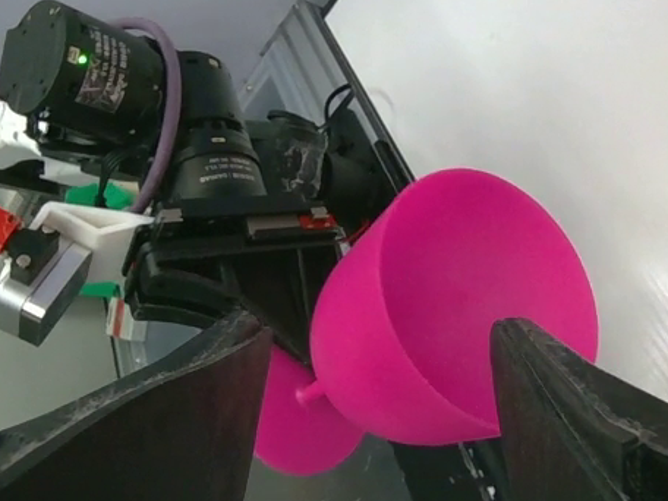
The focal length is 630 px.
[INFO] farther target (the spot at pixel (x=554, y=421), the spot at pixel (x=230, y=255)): spot at pixel (x=230, y=255)
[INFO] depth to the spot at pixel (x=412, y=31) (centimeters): 61.0
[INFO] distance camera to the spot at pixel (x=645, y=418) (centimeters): 7.8
